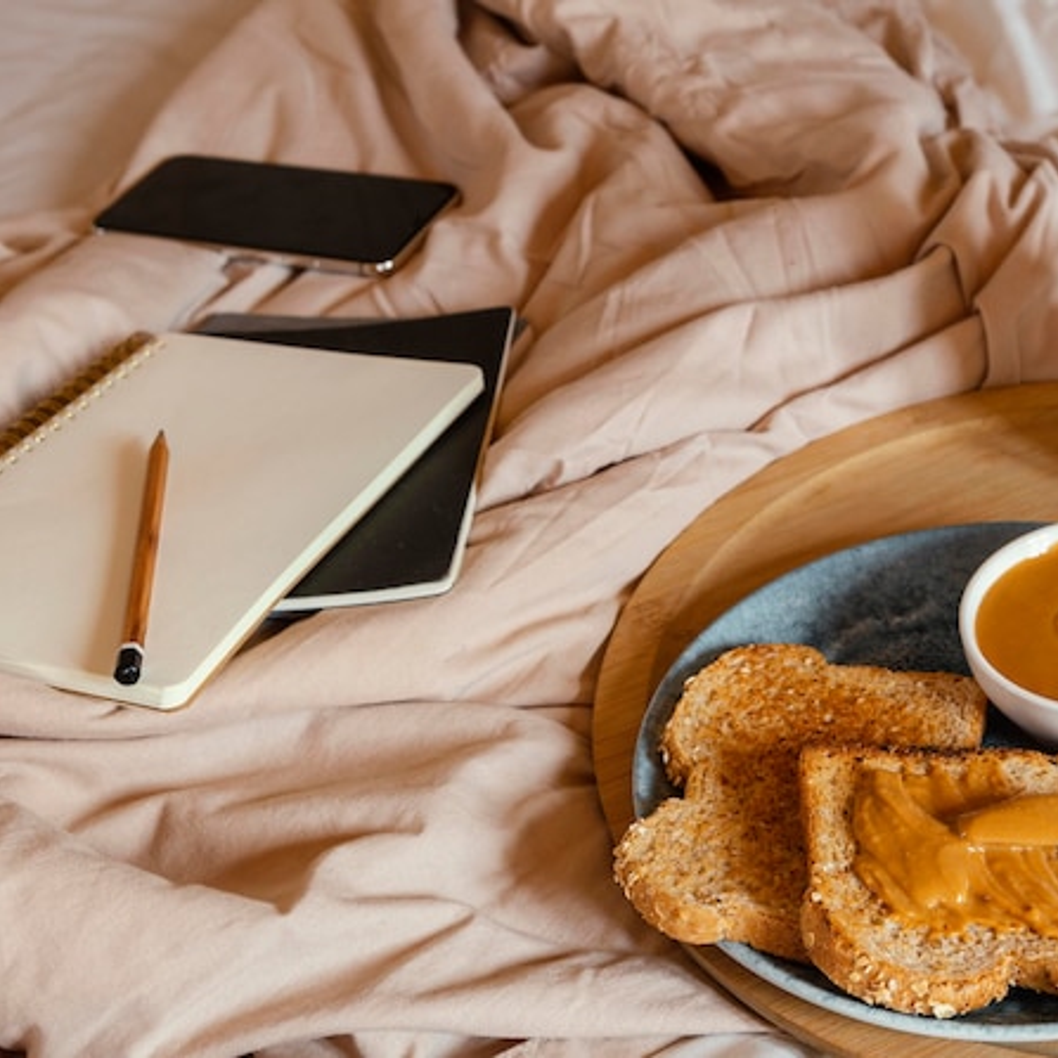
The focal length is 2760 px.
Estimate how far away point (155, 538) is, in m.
0.981
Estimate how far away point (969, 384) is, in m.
1.097
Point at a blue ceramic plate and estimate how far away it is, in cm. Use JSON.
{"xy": [919, 630], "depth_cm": 98.0}
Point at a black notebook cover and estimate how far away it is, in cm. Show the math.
Position in the image: (429, 486)
Endpoints: (394, 600), (408, 320)
Size in the image = √((408 − 394)² + (600 − 320)²) = 280 px
Physical size ≈ 10.3 cm
Distance = focal length × physical size / size in the image = 2760 × 10.3 / 280 = 101.5 cm
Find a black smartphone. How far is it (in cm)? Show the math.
Position in the image: (285, 211)
Endpoints: (114, 202), (431, 221)
Size in the image = √((431 − 114)² + (221 − 202)²) = 318 px
Physical size ≈ 14.0 cm
Distance = focal length × physical size / size in the image = 2760 × 14.0 / 318 = 121.5 cm
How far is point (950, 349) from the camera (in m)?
1.089
